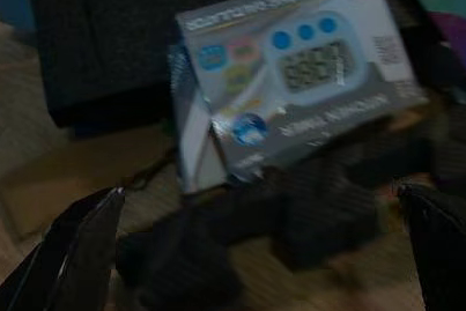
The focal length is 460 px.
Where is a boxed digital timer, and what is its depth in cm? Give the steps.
Position in the image: (300, 61)
Edge pixels: (205, 100), (395, 28)
Size in pixels = √((395 - 205)² + (100 - 28)²) = 203 px
Actual size ≈ 7.3 cm
Depth = focal length × actual size / size in pixels = 460 × 7.3 / 203 = 16.5 cm
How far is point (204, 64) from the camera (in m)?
0.152
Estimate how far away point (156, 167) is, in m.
0.197
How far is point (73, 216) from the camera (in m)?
0.088
